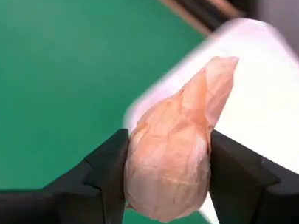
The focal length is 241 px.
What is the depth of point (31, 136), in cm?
26.7
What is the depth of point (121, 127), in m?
0.265
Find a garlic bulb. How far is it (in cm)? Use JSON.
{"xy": [173, 153], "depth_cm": 8.5}
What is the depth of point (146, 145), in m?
0.088
